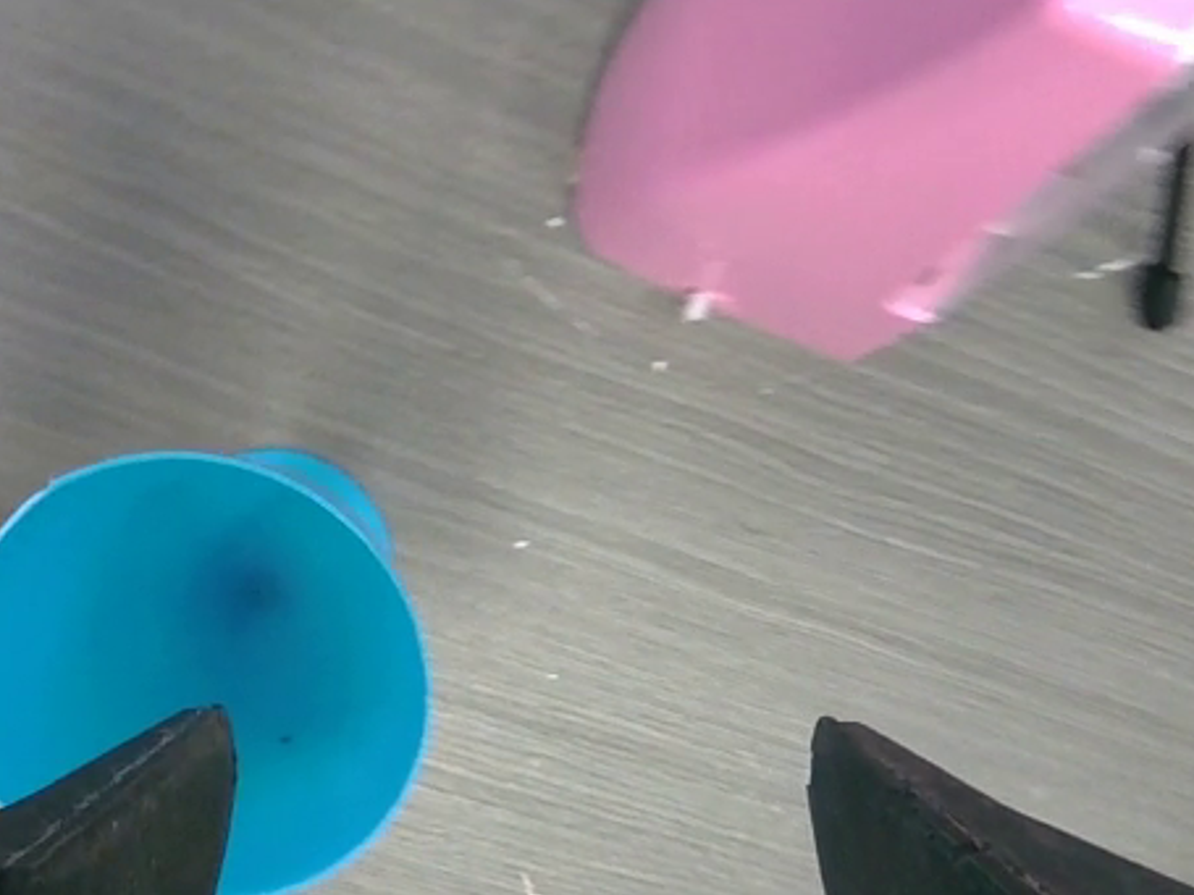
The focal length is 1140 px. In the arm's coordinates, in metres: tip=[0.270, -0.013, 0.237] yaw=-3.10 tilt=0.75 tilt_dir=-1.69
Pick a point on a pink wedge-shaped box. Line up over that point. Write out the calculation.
Pink wedge-shaped box: at (867, 116)
Spot straight below the gripper: (425, 563)
Offset right in the image ≈ 0.077 m
Offset up in the image ≈ 0.100 m
Image right, in the arm's axes = (cos(yaw), sin(yaw)) = (cos(-3.10), sin(-3.10)) = (-0.999, -0.042)
Image up, in the arm's axes = (-sin(yaw), cos(yaw)) = (0.042, -0.999)
Move = offset right * image right + offset up * image up = 0.077 * (-0.999, -0.042) + 0.100 * (0.042, -0.999) = (-0.073, -0.103) m
New position = tip + move = (0.270, -0.013) + (-0.073, -0.103) = (0.197, -0.116) m
Distance to move = sqrt((-0.073)^2 + (-0.103)^2) = 0.126 m
Lined up to begin with (within 0.02 m)? 0.126 >= 0.02, so no
